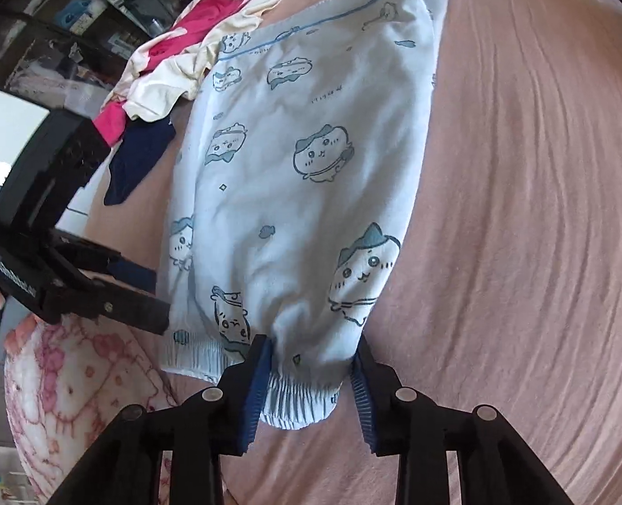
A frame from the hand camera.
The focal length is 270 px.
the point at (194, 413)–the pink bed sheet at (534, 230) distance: 5.5 inches.
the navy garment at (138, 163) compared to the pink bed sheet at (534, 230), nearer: The pink bed sheet.
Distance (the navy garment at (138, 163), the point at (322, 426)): 14.5 inches.
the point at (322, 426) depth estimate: 4.5 inches.
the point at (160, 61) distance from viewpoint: 10.3 inches.
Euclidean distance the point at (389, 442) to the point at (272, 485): 4.3 inches.
